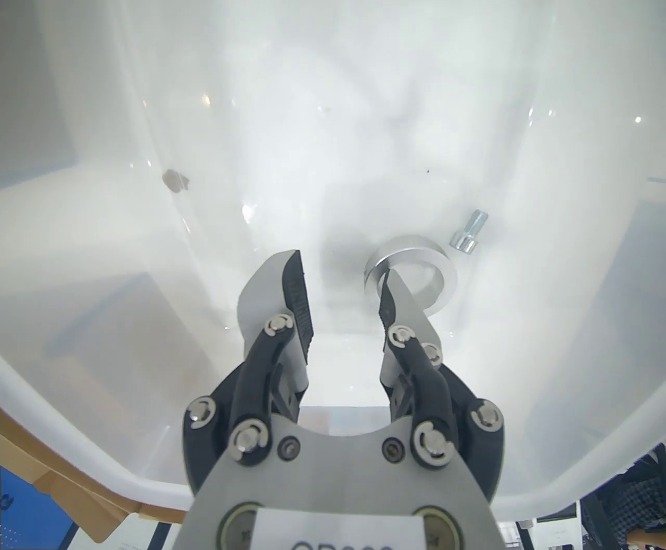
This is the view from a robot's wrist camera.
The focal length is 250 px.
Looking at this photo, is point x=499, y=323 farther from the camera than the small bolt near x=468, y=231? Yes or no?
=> yes
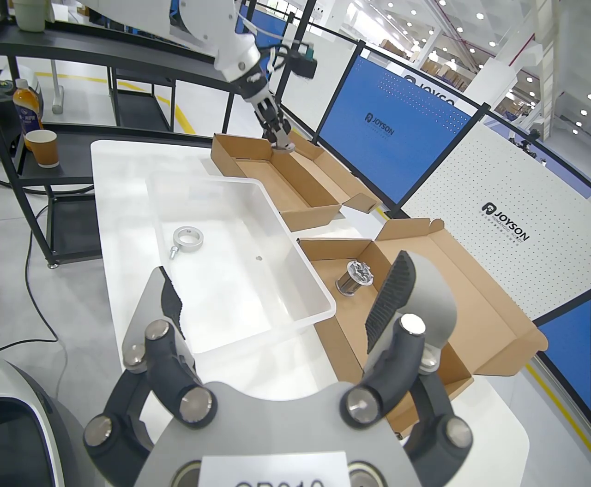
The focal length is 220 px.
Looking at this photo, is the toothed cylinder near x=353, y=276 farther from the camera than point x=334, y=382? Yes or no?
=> yes
